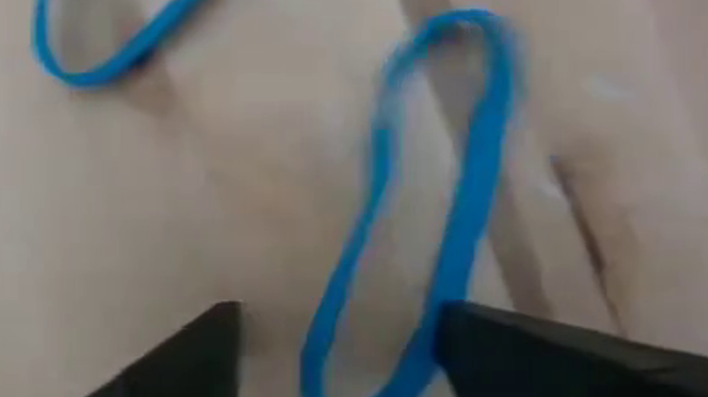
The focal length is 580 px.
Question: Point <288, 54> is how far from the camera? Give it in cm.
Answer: Point <288, 54> lies at roughly 10.8 centimetres from the camera.

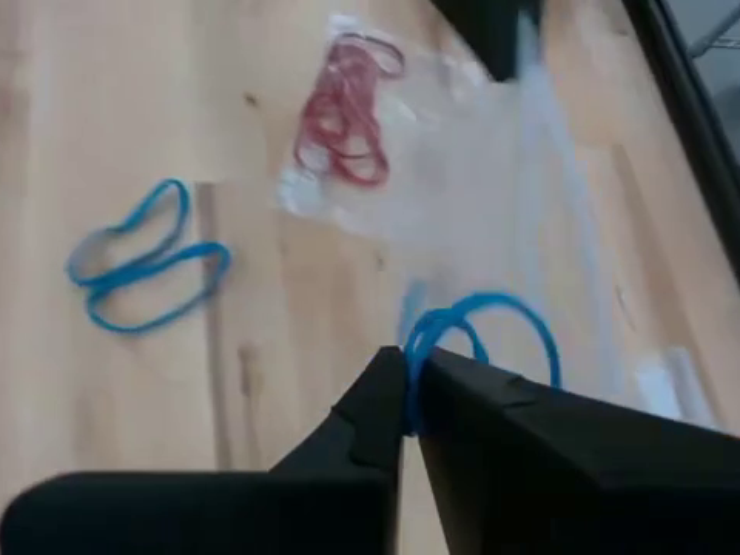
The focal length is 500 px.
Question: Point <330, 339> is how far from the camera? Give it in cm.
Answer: Point <330, 339> lies at roughly 27.6 centimetres from the camera.

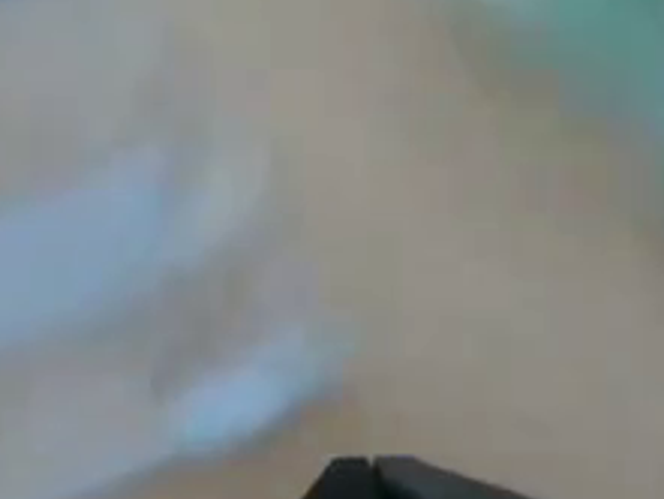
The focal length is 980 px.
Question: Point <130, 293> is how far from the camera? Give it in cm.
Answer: Point <130, 293> lies at roughly 13.8 centimetres from the camera.

